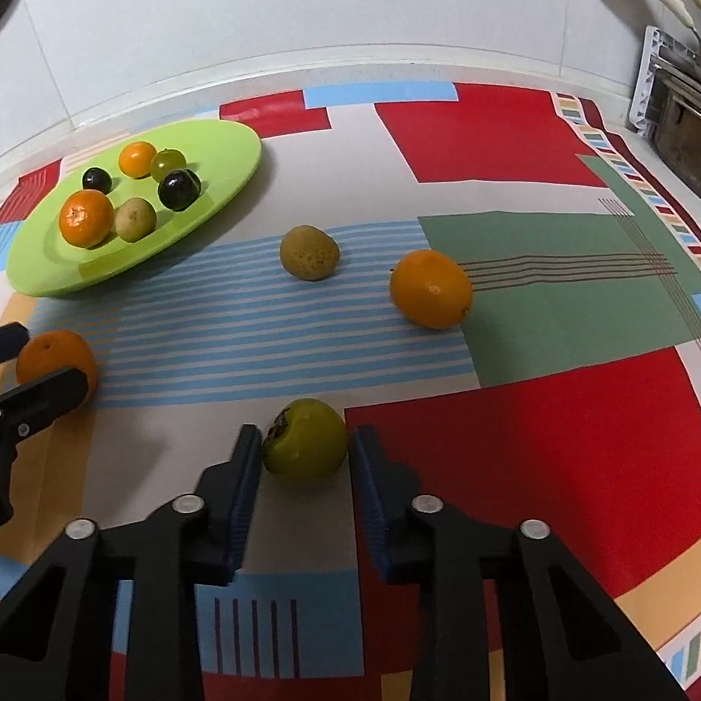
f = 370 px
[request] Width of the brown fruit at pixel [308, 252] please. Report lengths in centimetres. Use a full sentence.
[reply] To fit around the brown fruit at pixel [308, 252], the fingers should spread 2.9 centimetres.
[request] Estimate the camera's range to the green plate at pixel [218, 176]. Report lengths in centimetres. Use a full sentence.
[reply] The green plate at pixel [218, 176] is at a depth of 22.8 centimetres.
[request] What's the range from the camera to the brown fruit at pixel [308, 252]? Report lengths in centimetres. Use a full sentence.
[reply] Looking through the camera, the brown fruit at pixel [308, 252] is about 16.1 centimetres away.
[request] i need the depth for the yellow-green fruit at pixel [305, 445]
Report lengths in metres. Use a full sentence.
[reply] Seen from the camera, the yellow-green fruit at pixel [305, 445] lies at a depth of 0.105 metres.
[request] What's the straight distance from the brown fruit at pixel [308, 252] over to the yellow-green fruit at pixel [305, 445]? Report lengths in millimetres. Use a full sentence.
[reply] The distance of the brown fruit at pixel [308, 252] from the yellow-green fruit at pixel [305, 445] is about 89 millimetres.
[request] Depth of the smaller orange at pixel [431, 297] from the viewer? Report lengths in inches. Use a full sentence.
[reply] The distance from the camera to the smaller orange at pixel [431, 297] is 5.3 inches.
